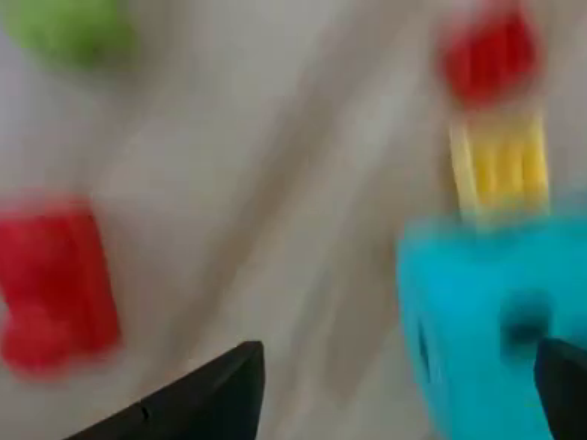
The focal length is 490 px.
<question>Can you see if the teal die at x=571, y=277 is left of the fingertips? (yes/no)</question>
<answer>No.</answer>
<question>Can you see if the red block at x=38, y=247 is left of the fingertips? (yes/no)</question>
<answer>Yes.</answer>
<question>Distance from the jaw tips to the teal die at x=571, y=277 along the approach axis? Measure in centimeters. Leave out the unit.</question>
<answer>3.7</answer>
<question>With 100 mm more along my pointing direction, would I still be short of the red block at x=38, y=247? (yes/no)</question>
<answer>No.</answer>
